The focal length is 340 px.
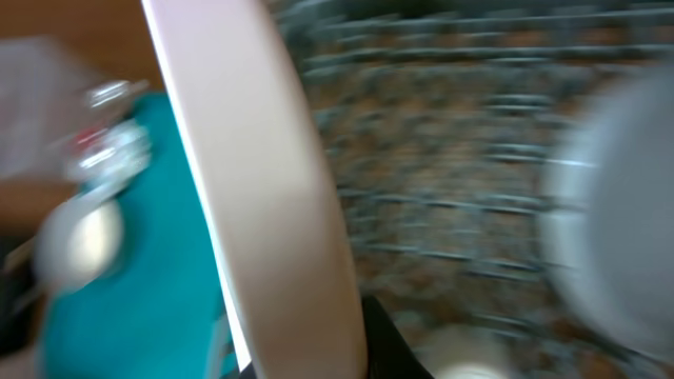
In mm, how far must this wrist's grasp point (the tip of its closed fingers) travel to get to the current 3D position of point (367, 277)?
277

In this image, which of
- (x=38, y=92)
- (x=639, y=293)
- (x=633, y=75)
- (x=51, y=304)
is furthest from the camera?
(x=51, y=304)

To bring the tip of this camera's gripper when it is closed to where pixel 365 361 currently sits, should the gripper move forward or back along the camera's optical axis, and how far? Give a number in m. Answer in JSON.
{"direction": "back", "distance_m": 0.035}

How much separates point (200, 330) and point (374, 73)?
0.372 metres

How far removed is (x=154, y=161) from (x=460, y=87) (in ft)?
1.350

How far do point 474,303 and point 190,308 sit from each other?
331 millimetres

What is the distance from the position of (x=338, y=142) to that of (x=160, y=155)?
0.856ft

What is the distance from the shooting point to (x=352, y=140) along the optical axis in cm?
39.6

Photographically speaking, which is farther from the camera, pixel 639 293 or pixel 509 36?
pixel 509 36

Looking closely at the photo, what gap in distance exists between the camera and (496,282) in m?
0.327

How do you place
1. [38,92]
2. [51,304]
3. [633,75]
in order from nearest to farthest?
[633,75] → [38,92] → [51,304]

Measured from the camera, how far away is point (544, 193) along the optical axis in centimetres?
32.4

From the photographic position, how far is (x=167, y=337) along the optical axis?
42.5cm

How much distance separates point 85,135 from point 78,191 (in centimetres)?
9.7

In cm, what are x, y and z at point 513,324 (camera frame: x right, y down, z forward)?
(16.8, 12.8, 31.6)

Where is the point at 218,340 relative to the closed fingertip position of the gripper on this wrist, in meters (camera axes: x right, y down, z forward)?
(-0.104, 0.103, 0.211)

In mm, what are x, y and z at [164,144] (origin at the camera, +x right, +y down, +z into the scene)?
(-237, -60, 479)

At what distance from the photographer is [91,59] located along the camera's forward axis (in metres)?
0.556

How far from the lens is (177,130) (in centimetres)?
47.7

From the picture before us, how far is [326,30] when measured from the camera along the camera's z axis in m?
0.401

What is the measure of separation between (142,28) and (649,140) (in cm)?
63.9

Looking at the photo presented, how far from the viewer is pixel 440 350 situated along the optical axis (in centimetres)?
32.1

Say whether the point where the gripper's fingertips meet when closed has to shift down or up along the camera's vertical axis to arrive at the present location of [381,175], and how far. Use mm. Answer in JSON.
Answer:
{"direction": "up", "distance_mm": 49}

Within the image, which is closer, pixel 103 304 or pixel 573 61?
pixel 573 61

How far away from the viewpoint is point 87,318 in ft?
1.524

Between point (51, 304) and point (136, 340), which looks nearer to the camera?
point (136, 340)

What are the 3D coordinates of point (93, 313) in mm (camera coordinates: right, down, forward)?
(-329, 172, 463)
